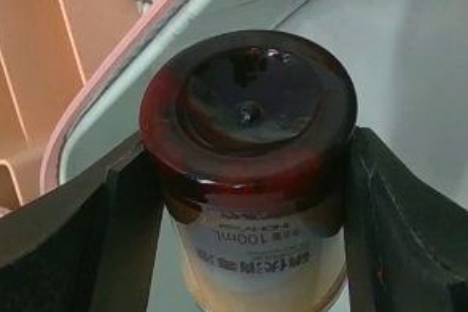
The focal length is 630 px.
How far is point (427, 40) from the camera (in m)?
0.227
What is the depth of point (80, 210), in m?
0.092
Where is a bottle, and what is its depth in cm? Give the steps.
Location: (247, 115)
Opposite edges: (162, 188), (343, 201)
Span in the image = sqrt((343 - 162)^2 + (201 - 188)^2) = 181 px
Actual span ≈ 3.6 cm
Depth = focal length * actual span / span in the image = 630 * 3.6 / 181 = 12.5 cm
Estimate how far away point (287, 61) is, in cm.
13.4
